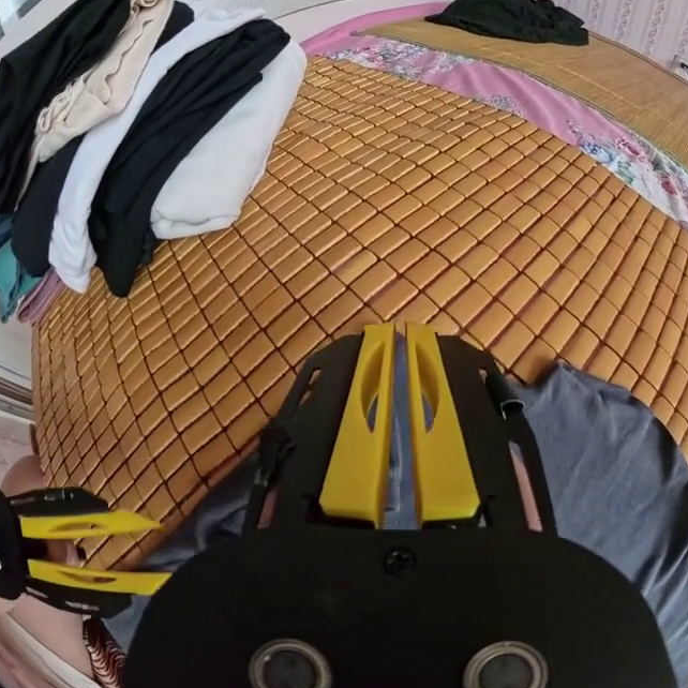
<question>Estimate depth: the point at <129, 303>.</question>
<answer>Approx. 339mm</answer>
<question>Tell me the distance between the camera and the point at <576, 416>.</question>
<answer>Approx. 183mm</answer>
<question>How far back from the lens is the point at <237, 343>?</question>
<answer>Approx. 276mm</answer>
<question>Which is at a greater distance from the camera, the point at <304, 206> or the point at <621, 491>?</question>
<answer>The point at <304, 206></answer>
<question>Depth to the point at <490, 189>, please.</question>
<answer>Approx. 278mm</answer>
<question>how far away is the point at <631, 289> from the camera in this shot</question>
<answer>Approx. 204mm</answer>
